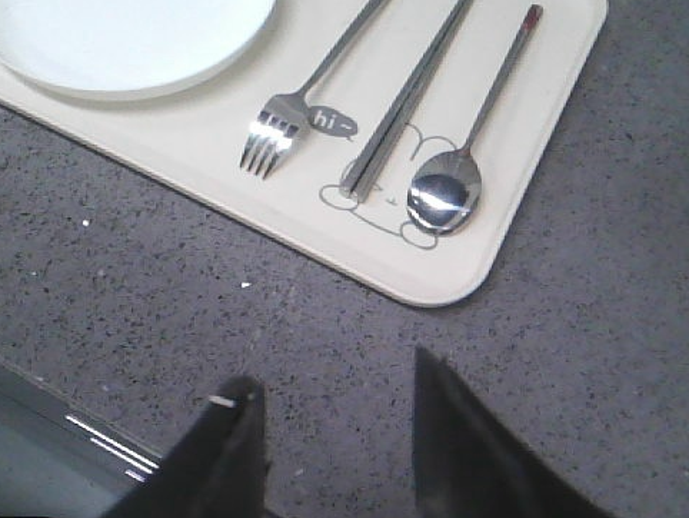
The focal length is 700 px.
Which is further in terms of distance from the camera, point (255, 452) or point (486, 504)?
point (255, 452)

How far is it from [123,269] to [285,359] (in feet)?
0.301

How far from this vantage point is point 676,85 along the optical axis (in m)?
0.429

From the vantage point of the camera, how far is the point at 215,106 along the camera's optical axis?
39.0 centimetres

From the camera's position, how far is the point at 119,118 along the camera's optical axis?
0.381 meters

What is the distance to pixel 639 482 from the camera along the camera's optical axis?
1.049ft

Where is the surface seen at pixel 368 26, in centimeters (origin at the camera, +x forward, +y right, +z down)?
(42.8, 1.4, -14.2)

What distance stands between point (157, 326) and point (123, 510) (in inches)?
10.38

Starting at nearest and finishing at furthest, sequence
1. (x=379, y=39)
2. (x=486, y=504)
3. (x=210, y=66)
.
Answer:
1. (x=486, y=504)
2. (x=210, y=66)
3. (x=379, y=39)

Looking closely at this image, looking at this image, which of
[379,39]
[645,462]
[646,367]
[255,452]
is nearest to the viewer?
[255,452]

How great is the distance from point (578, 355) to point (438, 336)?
0.222 ft

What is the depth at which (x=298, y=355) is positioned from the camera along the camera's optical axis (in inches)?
13.06

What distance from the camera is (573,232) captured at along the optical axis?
37.5 cm

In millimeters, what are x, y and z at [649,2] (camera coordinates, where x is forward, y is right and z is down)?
(461, 199, -168)

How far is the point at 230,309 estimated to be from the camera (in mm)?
339

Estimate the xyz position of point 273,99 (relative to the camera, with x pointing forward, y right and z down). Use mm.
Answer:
(377, -38, -86)

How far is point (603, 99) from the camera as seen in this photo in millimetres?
419

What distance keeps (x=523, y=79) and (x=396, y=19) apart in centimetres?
8.6

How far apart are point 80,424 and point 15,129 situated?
165 mm

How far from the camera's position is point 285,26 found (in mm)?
421

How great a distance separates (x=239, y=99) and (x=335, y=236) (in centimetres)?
10.1

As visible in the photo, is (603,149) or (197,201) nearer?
(197,201)
